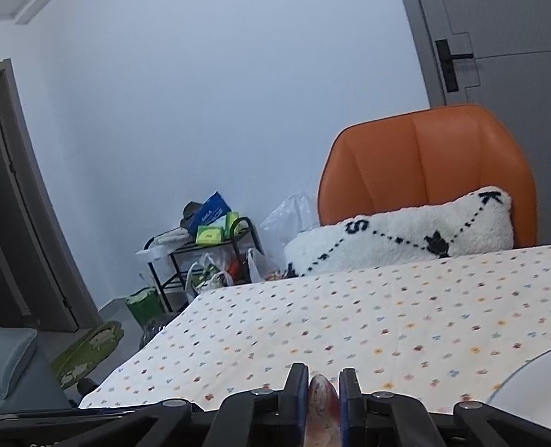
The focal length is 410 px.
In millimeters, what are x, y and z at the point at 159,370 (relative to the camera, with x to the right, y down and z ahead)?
(-136, 163, 431)

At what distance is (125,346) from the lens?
2.21 meters

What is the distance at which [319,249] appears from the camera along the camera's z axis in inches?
32.11

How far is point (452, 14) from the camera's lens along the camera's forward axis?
145.2 centimetres

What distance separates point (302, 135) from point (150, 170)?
0.95 m

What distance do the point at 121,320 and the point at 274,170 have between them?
1505 mm

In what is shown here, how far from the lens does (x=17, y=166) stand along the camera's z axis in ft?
8.02

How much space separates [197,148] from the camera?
7.037 feet

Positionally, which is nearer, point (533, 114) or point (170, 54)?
point (533, 114)

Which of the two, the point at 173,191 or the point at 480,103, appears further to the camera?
the point at 173,191

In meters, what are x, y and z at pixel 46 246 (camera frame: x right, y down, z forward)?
(-1.657, 0.114, 2.593)

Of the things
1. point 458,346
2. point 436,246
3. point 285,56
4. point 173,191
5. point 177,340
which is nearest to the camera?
point 458,346

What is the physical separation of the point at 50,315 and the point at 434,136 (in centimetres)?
305.3

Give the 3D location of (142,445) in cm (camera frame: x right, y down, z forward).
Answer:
(-2.7, 4.2, 6.8)

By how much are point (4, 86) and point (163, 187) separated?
4.940 feet

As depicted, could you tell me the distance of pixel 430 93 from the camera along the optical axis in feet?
5.29

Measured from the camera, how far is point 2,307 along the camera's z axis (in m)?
2.97

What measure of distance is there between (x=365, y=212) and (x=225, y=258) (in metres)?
1.29

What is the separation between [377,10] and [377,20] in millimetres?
52

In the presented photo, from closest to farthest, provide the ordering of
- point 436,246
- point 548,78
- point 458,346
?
point 458,346, point 436,246, point 548,78

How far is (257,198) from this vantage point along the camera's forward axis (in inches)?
83.18

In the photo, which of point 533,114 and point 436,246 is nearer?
point 436,246

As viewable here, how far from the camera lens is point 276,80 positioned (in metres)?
1.86
